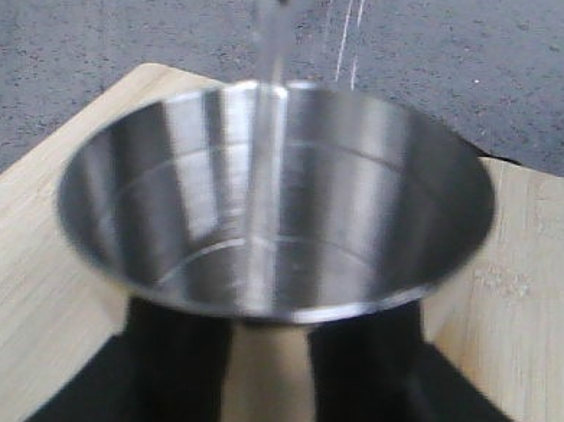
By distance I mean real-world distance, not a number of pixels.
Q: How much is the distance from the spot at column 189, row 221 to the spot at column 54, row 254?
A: 15.7 cm
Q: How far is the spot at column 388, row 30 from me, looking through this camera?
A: 48.0 cm
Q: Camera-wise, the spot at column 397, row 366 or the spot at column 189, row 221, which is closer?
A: the spot at column 397, row 366
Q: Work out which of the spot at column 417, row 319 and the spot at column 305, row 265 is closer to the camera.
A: the spot at column 417, row 319
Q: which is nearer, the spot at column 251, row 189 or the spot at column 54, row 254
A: the spot at column 251, row 189
